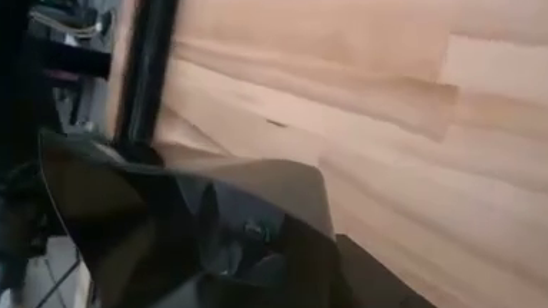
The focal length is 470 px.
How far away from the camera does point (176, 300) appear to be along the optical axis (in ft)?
0.429

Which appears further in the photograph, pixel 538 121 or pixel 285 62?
pixel 285 62

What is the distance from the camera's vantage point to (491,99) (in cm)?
20.5

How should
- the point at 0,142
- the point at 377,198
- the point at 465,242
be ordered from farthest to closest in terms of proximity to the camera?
1. the point at 0,142
2. the point at 377,198
3. the point at 465,242

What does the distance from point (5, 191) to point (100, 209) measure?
0.373m

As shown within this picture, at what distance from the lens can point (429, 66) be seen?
0.761 feet

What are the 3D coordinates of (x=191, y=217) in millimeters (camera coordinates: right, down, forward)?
(-22, 17, 124)

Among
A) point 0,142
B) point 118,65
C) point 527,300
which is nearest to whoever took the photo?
point 527,300

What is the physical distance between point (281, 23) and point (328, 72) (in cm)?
6.8

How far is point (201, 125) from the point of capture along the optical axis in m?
0.419

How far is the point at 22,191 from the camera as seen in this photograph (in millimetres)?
453

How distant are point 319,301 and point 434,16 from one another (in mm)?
200

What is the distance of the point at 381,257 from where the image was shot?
244 mm

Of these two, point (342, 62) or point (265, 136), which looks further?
point (265, 136)

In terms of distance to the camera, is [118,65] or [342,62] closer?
[342,62]

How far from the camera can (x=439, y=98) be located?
0.740 ft

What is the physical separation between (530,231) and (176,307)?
14.4cm

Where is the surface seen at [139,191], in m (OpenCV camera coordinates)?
(-0.037, 0.010, 0.128)

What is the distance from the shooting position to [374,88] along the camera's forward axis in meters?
0.260

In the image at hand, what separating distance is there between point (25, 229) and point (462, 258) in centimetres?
41.4

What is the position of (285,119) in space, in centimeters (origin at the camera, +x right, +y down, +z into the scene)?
(0.8, -2.3, 32.2)

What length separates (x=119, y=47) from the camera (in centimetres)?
61.4
